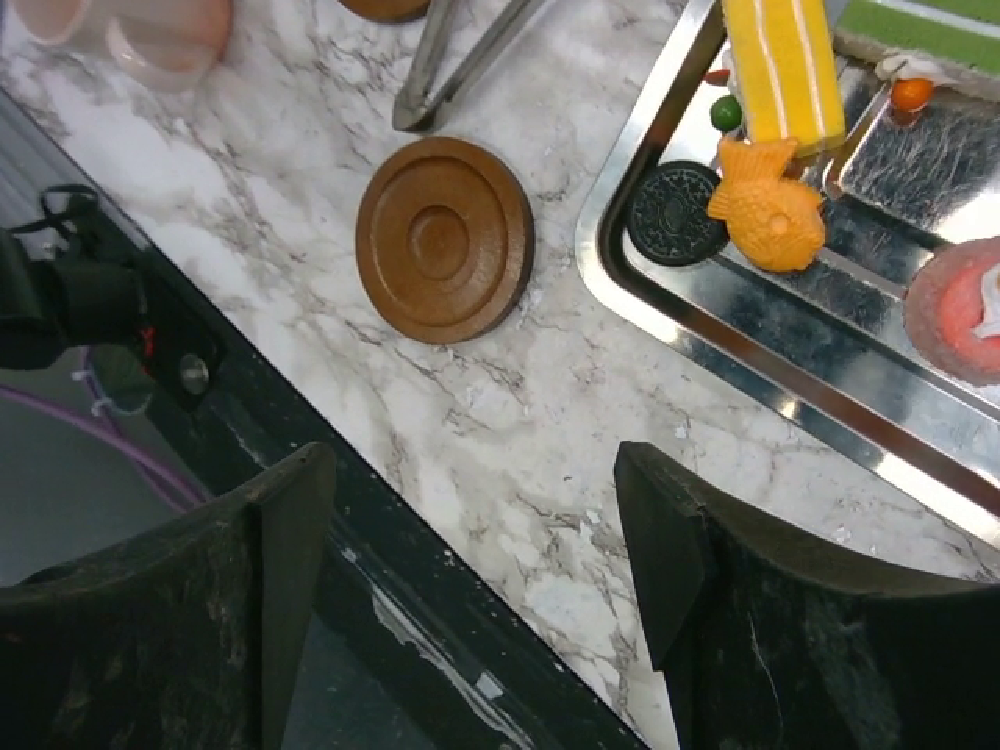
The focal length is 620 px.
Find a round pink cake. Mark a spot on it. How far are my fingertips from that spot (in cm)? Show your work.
Where the fingertips would meet: pixel (474, 453), depth ≈ 14.9 cm
Round pink cake: pixel (946, 311), depth ≈ 21.7 cm
Forward = object depth − fingertip depth = 21.7 − 14.9 = 6.8 cm
Right of the fingertips ≈ 16.5 cm
Down from the fingertips ≈ -4.2 cm
Straight-line distance = √(forward² + right² + down²) = √(6.8² + 16.5² + (-4.2)²) = 18.3 cm
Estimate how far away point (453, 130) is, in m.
0.327
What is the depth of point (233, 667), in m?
0.090
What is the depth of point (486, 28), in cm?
30.8
